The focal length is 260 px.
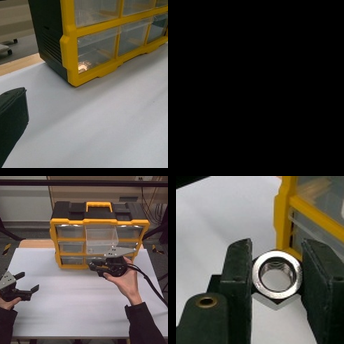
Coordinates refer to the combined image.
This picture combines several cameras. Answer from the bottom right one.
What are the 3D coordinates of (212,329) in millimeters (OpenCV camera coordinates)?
(-11, 15, 59)

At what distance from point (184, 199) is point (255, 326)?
321 millimetres

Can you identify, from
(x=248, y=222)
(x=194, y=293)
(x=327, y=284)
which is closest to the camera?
(x=327, y=284)

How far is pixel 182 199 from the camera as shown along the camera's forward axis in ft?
1.730

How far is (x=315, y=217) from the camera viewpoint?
11.80 inches

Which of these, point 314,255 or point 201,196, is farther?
point 201,196

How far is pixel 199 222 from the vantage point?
1.569ft

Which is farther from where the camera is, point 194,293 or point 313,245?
point 194,293

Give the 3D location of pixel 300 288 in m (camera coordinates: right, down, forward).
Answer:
(0.014, 0.010, 0.089)

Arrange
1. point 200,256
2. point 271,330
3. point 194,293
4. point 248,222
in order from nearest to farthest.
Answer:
point 271,330
point 194,293
point 200,256
point 248,222

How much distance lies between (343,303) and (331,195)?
0.747 feet

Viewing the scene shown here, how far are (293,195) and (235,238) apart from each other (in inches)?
6.25

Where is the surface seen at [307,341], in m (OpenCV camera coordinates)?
(0.058, 0.099, 0.324)

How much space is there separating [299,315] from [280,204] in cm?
14.9

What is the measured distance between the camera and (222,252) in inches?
16.73

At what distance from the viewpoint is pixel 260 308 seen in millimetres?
355

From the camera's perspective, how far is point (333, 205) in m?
0.280

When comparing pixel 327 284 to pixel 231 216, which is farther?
pixel 231 216

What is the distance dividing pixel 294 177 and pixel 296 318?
17.9 centimetres

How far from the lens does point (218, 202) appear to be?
20.37 inches

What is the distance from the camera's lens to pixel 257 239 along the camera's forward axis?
0.444 meters

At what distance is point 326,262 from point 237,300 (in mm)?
30

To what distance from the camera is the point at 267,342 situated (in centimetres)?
32.4
